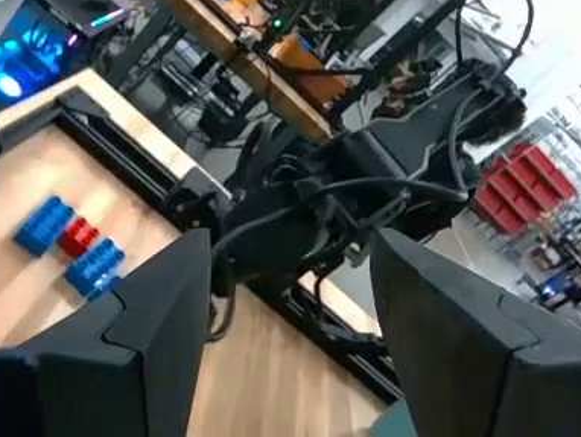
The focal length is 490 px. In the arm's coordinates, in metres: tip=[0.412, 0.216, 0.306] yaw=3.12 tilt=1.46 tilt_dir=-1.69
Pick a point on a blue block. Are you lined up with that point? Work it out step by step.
Blue block: pixel (40, 232)
Where the gripper would land, going straight down: below the image
Offset right in the image ≈ -0.031 m
Offset up in the image ≈ 0.291 m
Image right, in the arm's axes = (cos(yaw), sin(yaw)) = (cos(3.12), sin(3.12)) = (-1.000, 0.022)
Image up, in the arm's axes = (-sin(yaw), cos(yaw)) = (-0.022, -1.000)
Move = offset right × image right + offset up × image up = -0.031 × (-1.000, 0.022) + 0.291 × (-0.022, -1.000) = (0.025, -0.292) m
New position = tip + move = (0.412, 0.216) + (0.025, -0.292) = (0.437, -0.076) m
Distance to move = √(0.025² + (-0.292)²) = 0.293 m
Lined up (within 0.02 m)? 0.293 ≥ 0.02, so no
